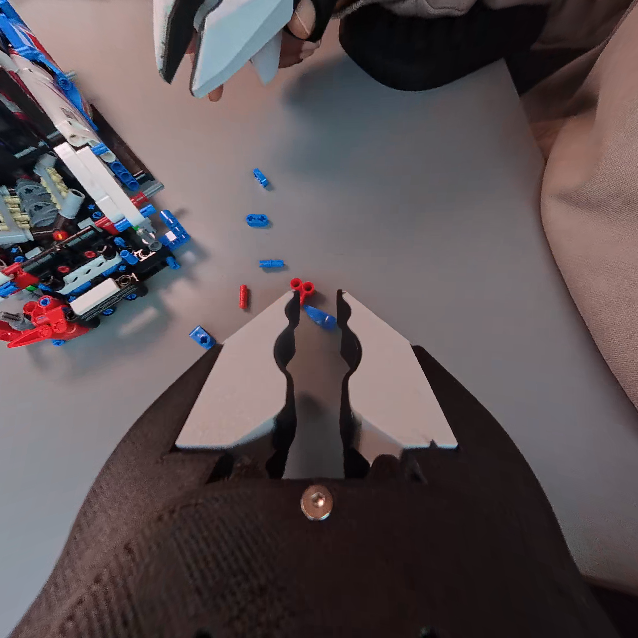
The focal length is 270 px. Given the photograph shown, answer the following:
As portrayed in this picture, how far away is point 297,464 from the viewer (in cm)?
14.3

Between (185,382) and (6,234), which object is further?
(6,234)

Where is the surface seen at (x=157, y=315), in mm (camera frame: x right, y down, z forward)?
(-103, -2, 170)

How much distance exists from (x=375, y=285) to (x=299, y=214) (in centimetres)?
7.6

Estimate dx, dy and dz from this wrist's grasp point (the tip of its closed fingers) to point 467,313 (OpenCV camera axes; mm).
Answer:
(92, 11, 14)

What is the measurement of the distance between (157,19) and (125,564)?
0.196m

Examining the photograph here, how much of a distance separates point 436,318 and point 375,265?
2.02 inches

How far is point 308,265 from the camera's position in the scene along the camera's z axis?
0.180m

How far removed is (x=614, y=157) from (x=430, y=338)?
13.5cm

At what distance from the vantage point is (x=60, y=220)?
15.8 centimetres

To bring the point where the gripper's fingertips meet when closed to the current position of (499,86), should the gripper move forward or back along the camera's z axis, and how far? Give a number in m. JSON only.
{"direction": "forward", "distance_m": 0.076}

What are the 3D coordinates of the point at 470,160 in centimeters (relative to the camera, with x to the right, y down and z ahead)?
(11.6, -12.1, 20.5)

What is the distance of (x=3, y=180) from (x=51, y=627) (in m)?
0.240

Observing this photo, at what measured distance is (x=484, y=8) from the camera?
228 mm

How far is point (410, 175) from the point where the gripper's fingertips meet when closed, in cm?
12.6

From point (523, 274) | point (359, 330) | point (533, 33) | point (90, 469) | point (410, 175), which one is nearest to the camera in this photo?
point (359, 330)

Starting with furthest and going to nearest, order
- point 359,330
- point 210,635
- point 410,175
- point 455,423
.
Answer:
point 410,175 > point 359,330 > point 455,423 > point 210,635

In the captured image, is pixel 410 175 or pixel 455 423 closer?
pixel 455 423

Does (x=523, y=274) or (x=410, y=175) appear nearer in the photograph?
(x=523, y=274)

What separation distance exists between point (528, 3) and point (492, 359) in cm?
31.7

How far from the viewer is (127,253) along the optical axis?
15.9 cm

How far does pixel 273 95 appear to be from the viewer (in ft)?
0.760

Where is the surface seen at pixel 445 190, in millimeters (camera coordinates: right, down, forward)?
(93, -94, 197)

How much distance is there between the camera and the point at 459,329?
0.164 m

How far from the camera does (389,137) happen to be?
0.702 ft

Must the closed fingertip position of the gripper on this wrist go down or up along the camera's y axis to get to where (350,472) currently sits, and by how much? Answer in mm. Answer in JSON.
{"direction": "down", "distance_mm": 95}

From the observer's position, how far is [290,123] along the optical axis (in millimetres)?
221
